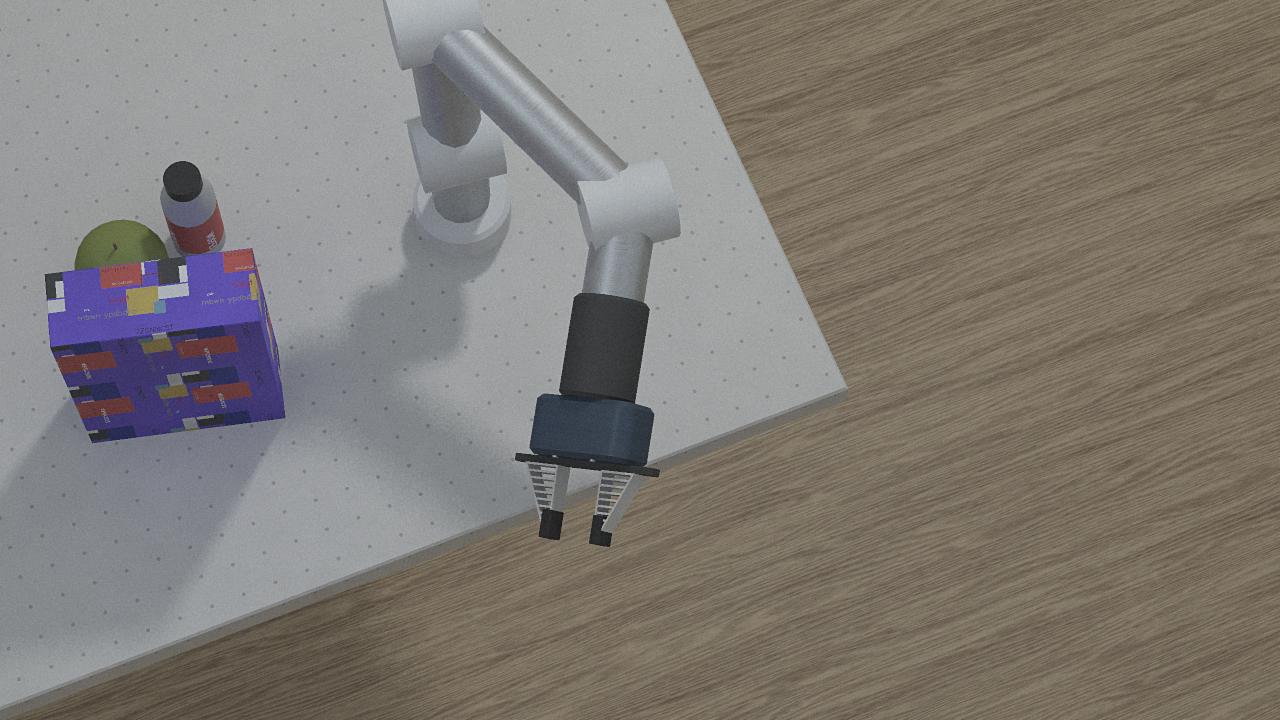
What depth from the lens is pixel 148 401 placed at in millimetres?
2281

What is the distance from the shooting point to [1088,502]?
3347mm

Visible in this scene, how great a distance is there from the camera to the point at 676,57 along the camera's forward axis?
2.486 m

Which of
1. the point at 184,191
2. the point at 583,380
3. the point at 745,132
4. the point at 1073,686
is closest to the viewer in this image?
the point at 583,380

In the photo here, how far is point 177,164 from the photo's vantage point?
7.599 ft

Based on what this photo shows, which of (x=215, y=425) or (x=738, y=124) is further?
(x=738, y=124)

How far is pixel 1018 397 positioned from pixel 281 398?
50.71 inches

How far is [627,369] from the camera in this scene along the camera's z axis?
7.090 feet

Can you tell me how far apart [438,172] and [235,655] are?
1.129 meters

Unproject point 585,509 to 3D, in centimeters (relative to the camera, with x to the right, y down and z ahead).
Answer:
(-6.2, 17.0, 333.5)

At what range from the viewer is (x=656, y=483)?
10.985 feet

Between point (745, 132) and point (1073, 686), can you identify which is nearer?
point (1073, 686)

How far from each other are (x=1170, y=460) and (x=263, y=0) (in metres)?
1.342

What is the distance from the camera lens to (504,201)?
94.20 inches

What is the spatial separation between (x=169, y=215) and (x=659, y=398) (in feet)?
1.374

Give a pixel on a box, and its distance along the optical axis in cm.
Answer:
[166,345], 218.8 cm

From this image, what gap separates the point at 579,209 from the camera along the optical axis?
2.209 meters

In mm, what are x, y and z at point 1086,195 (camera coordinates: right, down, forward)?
(534, -197, 3497)
